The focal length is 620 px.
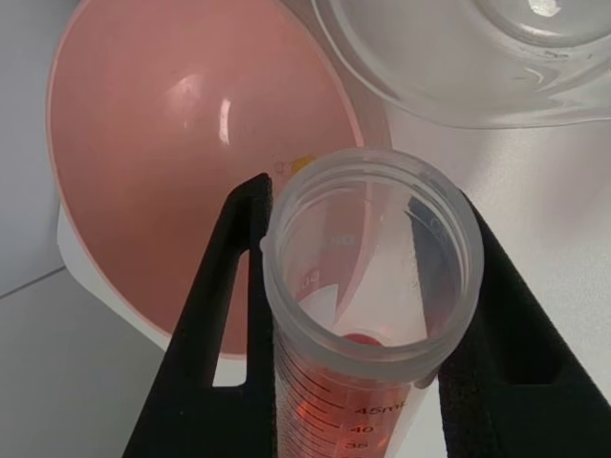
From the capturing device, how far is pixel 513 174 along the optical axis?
0.803 feet

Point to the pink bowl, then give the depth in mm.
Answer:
(168, 126), 286 mm

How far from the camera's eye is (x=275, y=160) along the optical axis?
0.288 metres

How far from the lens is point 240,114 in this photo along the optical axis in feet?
0.941

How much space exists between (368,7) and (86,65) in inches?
4.63

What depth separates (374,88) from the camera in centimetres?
25.6

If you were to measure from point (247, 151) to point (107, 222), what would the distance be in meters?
0.072

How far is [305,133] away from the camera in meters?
0.274

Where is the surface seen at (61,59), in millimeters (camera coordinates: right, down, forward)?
(-96, -67, 240)

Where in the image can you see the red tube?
[360, 327]

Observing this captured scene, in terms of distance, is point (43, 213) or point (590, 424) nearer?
point (590, 424)

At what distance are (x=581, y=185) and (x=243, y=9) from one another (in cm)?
14.3

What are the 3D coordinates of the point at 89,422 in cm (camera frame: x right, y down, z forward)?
(-20.8, 18.6, 59.2)

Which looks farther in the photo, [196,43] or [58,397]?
[58,397]

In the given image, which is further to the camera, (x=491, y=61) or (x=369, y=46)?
(x=369, y=46)

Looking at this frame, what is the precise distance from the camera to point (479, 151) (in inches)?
9.80

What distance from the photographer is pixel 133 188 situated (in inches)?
11.25

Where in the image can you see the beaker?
(504,2)

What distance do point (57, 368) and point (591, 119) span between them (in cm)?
43.6

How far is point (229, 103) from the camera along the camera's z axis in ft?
0.936
